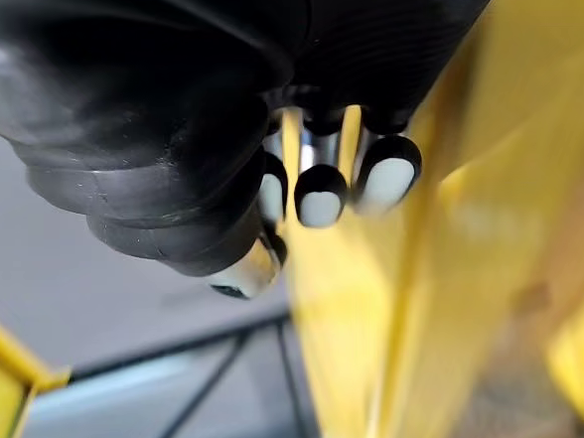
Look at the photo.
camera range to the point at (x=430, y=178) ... 15 centimetres
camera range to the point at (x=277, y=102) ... 9 centimetres
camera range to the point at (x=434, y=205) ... 16 centimetres
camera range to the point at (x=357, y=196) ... 11 centimetres
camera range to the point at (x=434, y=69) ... 8 centimetres
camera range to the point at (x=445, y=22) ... 7 centimetres
